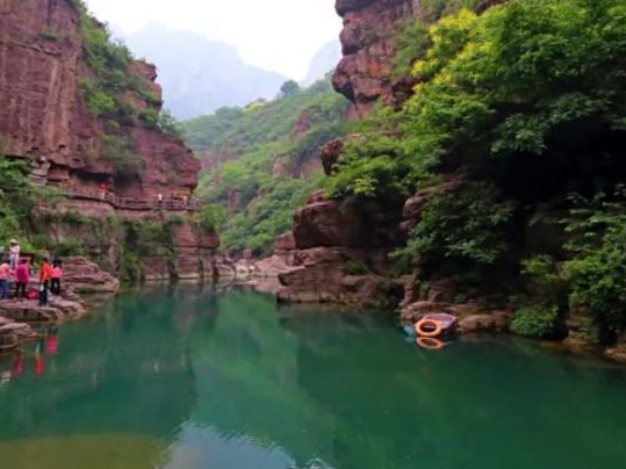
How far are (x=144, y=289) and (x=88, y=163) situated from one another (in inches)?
322

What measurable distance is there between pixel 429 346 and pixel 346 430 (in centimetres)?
547

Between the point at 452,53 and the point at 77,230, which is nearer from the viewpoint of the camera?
the point at 452,53

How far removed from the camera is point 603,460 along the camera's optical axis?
20.5 ft

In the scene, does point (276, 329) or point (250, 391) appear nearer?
point (250, 391)

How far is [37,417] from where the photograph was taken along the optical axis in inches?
264

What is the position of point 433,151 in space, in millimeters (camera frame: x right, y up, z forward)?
(3203, 2297, 16009)

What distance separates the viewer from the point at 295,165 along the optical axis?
59215 millimetres

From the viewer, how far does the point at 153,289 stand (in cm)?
2818

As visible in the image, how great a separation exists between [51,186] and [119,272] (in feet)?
19.1

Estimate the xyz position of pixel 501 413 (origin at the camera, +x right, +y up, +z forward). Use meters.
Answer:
(2.29, -2.21, 7.81)

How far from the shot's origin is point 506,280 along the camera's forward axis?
14953 mm

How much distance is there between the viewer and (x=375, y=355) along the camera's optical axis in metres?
11.7

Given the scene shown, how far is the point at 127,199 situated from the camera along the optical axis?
108 ft

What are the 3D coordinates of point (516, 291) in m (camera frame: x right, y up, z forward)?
(4.69, -1.30, 14.50)

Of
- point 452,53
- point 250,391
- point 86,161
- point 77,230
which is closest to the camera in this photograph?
point 250,391

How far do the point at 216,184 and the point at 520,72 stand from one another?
58.5 meters

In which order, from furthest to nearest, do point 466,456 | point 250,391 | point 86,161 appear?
point 86,161
point 250,391
point 466,456

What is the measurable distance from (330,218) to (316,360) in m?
9.81

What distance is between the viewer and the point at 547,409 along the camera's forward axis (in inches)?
314

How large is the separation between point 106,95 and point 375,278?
820 inches

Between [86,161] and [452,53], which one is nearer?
[452,53]

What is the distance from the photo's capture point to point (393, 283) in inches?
755
